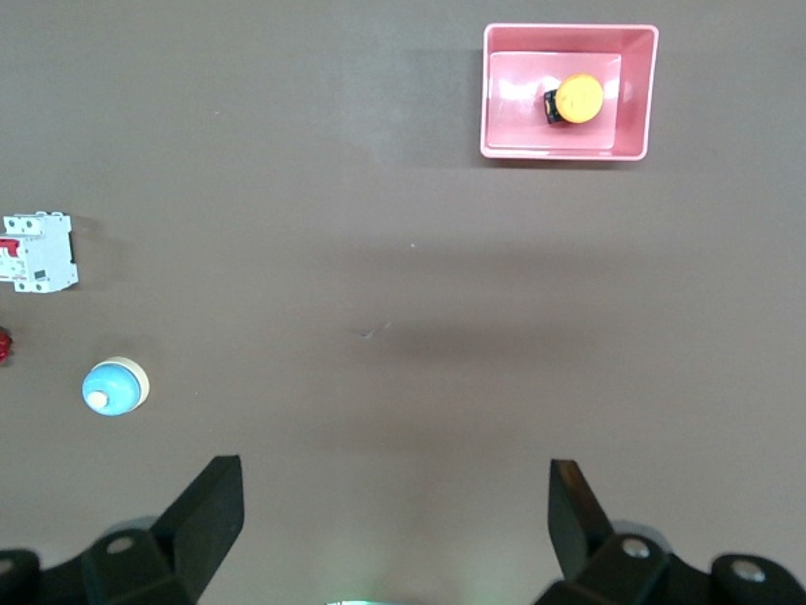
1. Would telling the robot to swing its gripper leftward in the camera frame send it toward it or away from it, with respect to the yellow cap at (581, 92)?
away from it
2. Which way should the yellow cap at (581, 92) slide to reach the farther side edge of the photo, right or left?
left
